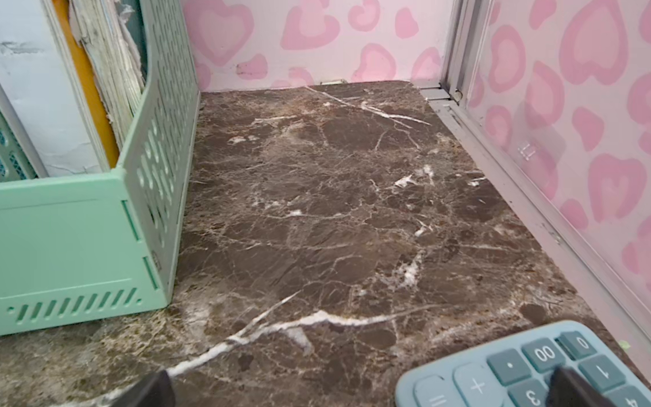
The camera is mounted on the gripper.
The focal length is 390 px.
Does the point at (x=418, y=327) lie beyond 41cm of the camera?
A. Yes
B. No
B
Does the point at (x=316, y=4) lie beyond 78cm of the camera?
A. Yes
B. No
B
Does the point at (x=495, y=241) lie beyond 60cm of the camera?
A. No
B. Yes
A
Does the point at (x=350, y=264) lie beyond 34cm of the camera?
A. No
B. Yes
A
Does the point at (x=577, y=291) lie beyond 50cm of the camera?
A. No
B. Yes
A
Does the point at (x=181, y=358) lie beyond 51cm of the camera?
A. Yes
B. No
B
